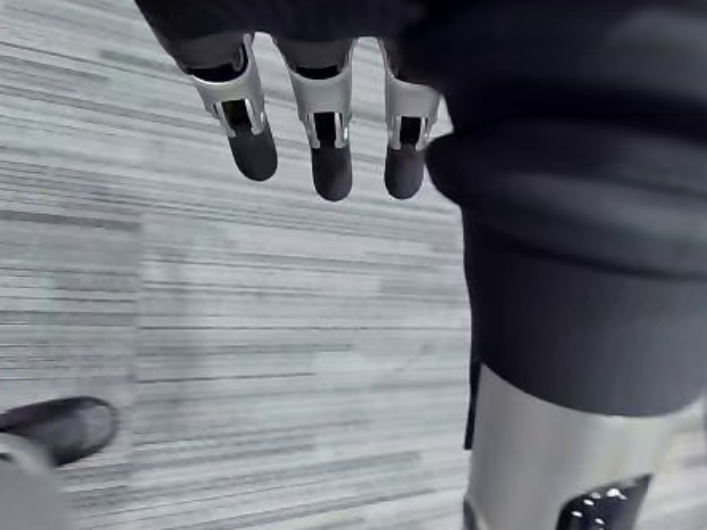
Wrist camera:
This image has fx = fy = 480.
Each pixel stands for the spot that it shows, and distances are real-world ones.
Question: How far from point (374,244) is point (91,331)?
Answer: around 34.5 cm

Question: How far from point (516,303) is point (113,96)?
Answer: around 65.3 cm

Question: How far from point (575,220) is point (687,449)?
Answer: around 108.5 cm

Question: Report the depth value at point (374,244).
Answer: around 68.3 cm

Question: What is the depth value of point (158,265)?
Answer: around 59.5 cm

